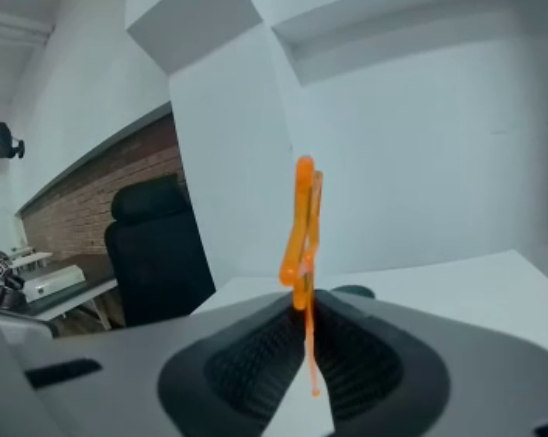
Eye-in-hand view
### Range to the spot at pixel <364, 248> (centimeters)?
Roughly 74.5 centimeters from the viewpoint.

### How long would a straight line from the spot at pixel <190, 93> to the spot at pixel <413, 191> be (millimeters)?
approx 762 millimeters

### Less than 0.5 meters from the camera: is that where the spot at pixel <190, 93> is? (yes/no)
no

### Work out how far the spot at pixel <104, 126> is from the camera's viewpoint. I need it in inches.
Around 40.1 inches.

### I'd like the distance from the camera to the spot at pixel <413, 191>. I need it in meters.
The spot at pixel <413, 191> sits about 0.624 meters away.

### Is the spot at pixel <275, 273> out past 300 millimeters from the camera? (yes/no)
yes

